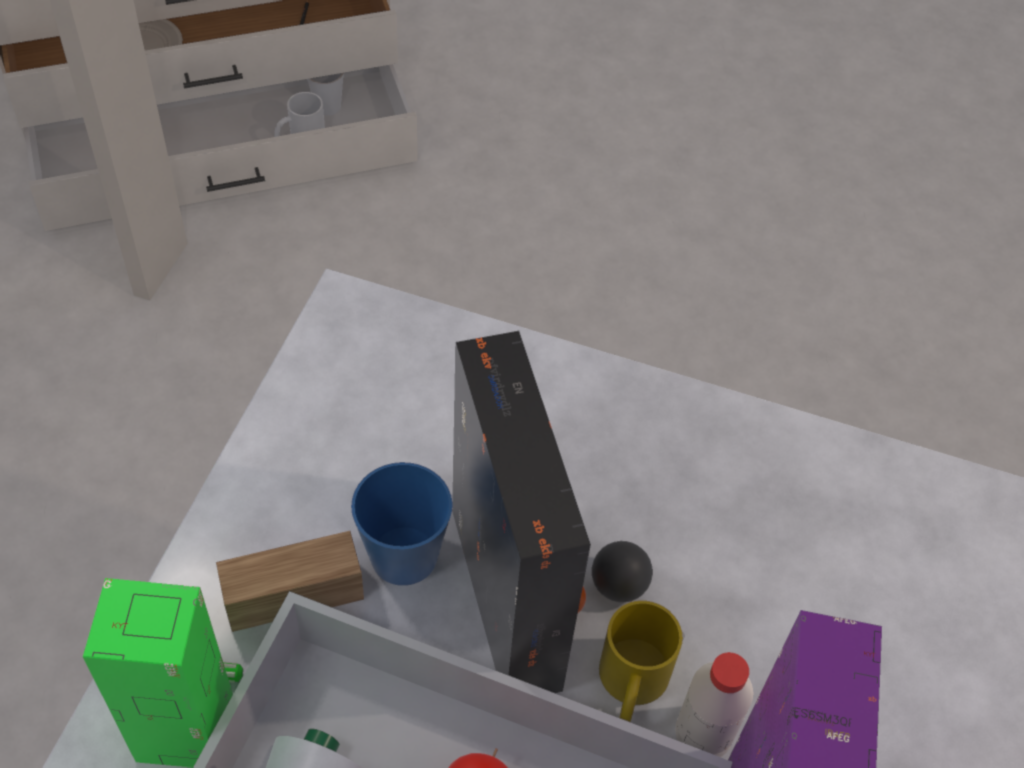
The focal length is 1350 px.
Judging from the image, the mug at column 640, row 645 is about nine centimetres long.
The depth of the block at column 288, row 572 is one hundred twenty-one centimetres.
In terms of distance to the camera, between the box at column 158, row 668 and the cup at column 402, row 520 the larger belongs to the cup.
